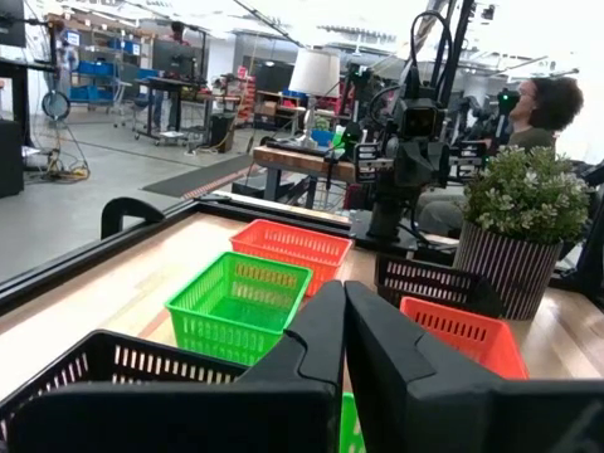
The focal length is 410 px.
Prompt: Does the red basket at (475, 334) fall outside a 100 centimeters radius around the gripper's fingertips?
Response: no

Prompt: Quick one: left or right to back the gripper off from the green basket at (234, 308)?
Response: right

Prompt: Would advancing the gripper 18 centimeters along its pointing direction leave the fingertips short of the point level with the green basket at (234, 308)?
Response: yes

